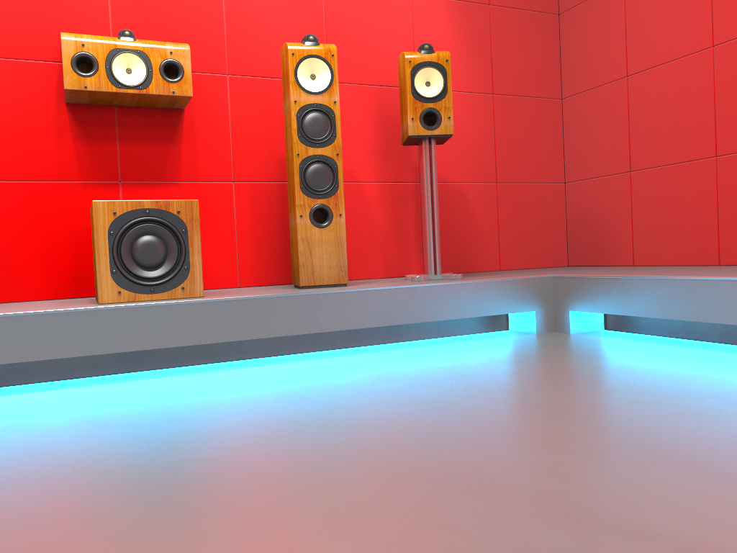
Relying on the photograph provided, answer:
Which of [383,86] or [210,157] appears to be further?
[383,86]

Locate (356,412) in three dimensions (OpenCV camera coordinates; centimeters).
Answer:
(-3, 33, 154)

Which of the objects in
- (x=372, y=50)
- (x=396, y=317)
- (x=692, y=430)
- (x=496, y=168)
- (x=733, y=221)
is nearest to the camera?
(x=692, y=430)

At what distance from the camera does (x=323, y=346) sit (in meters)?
2.58

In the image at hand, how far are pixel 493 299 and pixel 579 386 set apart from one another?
987mm

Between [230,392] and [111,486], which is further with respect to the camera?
[230,392]

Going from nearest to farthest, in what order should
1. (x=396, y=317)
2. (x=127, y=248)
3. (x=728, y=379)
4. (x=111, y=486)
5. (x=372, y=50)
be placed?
(x=111, y=486) → (x=728, y=379) → (x=127, y=248) → (x=396, y=317) → (x=372, y=50)

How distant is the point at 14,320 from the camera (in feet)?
6.38

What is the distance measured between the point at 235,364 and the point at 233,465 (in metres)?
1.17

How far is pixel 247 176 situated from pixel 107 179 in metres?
0.62

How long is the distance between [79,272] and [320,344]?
3.61 feet

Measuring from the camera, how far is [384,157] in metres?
3.33

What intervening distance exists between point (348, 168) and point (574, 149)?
4.65 feet

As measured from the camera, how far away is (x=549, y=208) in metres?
3.79

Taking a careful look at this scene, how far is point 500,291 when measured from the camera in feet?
8.82

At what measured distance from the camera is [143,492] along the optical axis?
1.06 meters

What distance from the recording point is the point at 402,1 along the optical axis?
3.37 meters

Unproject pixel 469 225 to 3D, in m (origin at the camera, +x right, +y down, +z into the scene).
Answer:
(0.56, -0.28, 3.56)

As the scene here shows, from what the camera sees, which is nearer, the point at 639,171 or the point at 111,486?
the point at 111,486

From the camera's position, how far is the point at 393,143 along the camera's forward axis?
3354 mm

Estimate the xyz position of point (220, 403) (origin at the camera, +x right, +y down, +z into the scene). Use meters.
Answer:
(-0.40, 0.34, 1.71)

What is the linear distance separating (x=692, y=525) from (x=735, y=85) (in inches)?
102

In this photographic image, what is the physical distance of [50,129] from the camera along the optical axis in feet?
8.81
